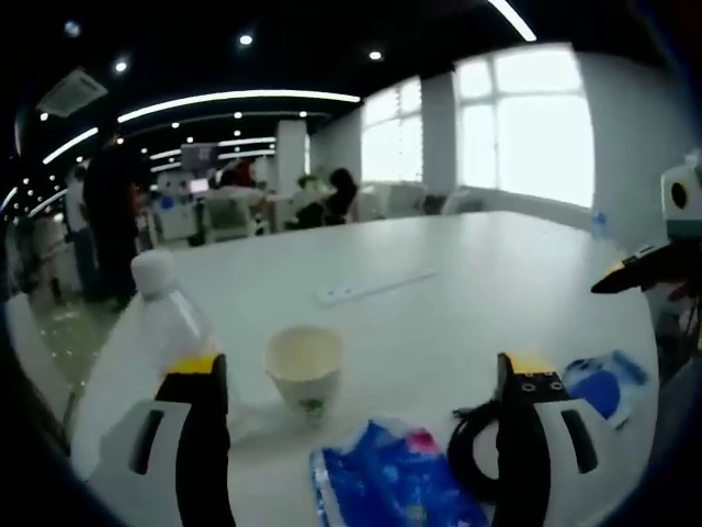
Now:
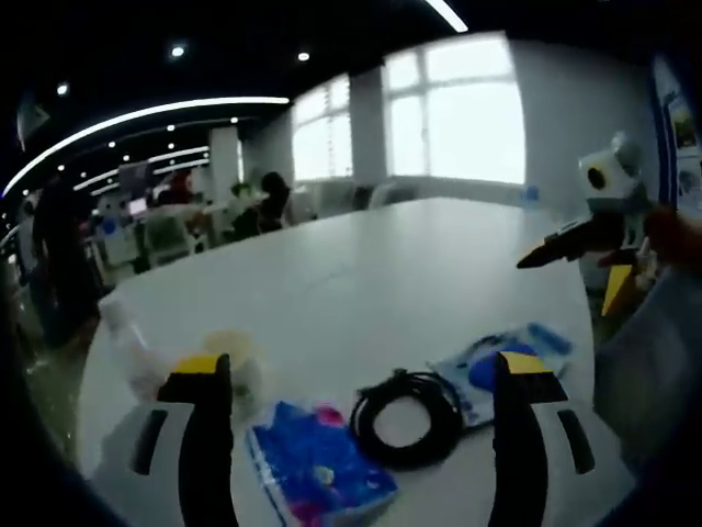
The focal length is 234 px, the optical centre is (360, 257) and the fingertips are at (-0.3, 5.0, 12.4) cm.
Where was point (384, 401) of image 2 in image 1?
[481, 424]
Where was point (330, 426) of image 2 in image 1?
[422, 454]
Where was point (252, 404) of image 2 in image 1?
[322, 418]
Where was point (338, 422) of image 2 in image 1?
[431, 449]
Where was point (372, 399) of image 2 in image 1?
[471, 422]
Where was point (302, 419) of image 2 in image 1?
[390, 445]
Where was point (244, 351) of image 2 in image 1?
[325, 356]
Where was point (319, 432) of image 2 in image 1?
[410, 460]
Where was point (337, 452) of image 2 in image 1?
[429, 485]
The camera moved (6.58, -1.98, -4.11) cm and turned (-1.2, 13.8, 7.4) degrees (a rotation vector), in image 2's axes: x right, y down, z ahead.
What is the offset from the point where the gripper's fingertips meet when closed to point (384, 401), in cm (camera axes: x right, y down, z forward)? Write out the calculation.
Same point in image 1: (481, 424)
Lens distortion: too large to triangulate
Depth ≈ 22.5 cm
Right of the camera ≈ 2.7 cm
Down from the camera ≈ 16.1 cm
Offset = (right, down, depth) - fingertips = (2.7, 16.1, 22.5) - (-0.3, 5.0, 12.4) = (3.0, 11.1, 10.1) cm
Is that point where the fingertips would close? no
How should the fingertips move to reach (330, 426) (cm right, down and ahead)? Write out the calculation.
Same point in image 1: (422, 454)
Lens distortion: too large to triangulate
Depth ≈ 18.8 cm
Right of the camera ≈ -3.0 cm
Down from the camera ≈ 17.0 cm
Offset = (right, down, depth) - fingertips = (-3.0, 17.0, 18.8) - (-0.3, 5.0, 12.4) = (-2.7, 12.0, 6.4) cm
Is that point where the fingertips would close? no
